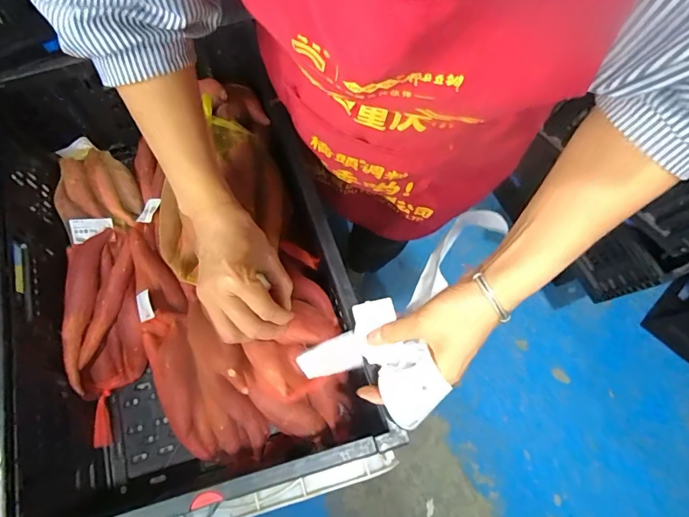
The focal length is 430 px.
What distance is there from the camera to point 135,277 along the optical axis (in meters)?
0.605

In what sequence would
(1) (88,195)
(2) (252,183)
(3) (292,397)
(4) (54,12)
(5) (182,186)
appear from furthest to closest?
(1) (88,195)
(2) (252,183)
(3) (292,397)
(5) (182,186)
(4) (54,12)

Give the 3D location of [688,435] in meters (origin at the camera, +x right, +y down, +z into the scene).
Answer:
(0.921, 0.479, 1.292)

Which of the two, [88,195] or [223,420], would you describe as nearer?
[223,420]

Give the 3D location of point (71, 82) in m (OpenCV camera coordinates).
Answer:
(-0.408, -0.262, 0.587)

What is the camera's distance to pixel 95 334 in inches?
21.74

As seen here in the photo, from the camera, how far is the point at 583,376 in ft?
4.216

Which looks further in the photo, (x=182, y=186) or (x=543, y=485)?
(x=543, y=485)

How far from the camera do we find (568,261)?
363 millimetres

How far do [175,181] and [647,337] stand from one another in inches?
55.84

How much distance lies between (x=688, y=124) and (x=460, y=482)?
1120 mm

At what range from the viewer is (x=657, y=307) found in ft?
4.488

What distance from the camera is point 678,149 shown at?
1.006ft

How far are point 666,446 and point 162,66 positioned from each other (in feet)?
5.017

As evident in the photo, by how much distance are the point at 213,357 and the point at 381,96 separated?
0.340 metres

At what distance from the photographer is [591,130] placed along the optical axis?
0.362 m

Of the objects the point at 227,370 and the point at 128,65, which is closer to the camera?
the point at 128,65

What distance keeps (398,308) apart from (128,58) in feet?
3.302

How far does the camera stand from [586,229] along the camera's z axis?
1.145 ft

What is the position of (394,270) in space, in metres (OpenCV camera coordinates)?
(0.133, 0.034, 1.254)

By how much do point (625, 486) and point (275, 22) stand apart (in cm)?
145.6

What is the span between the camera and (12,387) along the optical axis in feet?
1.355

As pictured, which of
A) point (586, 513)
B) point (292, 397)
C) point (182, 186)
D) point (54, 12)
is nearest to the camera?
point (54, 12)
